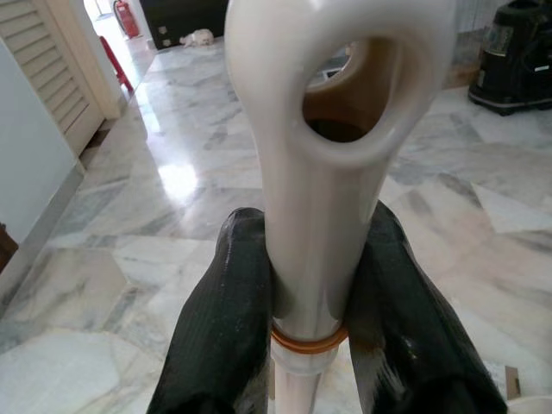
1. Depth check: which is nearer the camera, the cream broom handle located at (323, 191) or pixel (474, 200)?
The cream broom handle located at (323, 191)
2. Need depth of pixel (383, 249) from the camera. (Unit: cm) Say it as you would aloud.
Seven centimetres
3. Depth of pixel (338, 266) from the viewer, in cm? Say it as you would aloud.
Seven centimetres
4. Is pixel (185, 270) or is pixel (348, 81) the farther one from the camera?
Pixel (185, 270)
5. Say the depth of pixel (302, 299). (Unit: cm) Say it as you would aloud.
Eight centimetres
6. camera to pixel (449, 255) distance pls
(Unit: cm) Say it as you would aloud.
One hundred one centimetres
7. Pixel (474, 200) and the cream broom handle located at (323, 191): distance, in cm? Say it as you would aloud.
One hundred twenty-nine centimetres
